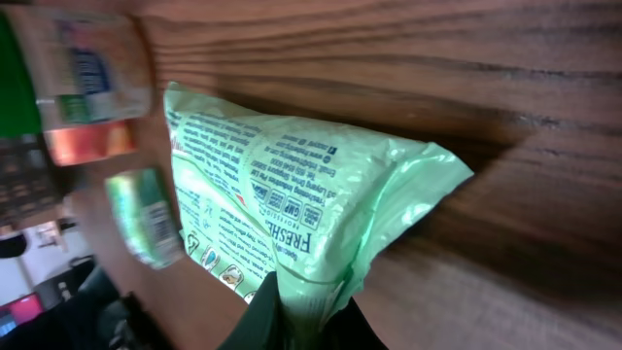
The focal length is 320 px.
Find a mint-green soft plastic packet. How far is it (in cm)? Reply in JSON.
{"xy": [303, 190], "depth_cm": 7.6}
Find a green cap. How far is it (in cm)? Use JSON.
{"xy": [20, 120], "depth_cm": 16.0}
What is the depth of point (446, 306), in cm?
9.9
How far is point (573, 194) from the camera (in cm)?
6.9
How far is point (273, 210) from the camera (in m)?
0.080
